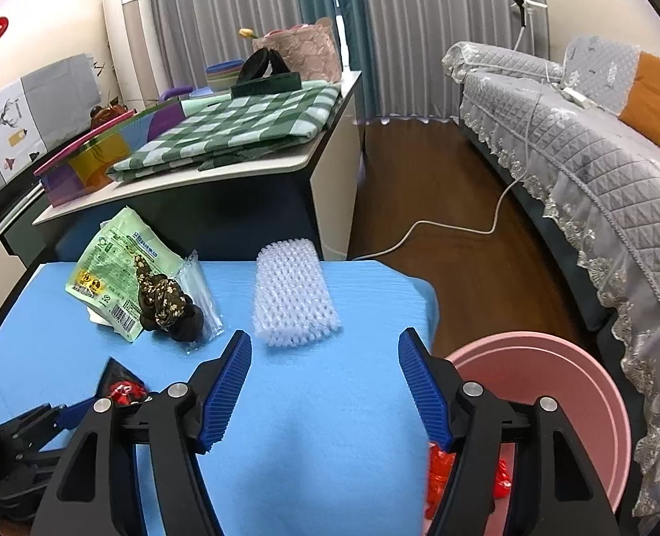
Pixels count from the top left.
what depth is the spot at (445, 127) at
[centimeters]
Approximately 155.3 cm.
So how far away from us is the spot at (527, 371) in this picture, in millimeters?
Approximately 218 mm.
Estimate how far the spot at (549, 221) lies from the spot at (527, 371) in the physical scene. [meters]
Approximately 0.546 m.
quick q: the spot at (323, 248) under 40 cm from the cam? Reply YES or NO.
YES.
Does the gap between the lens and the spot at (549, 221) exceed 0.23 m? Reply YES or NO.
YES.
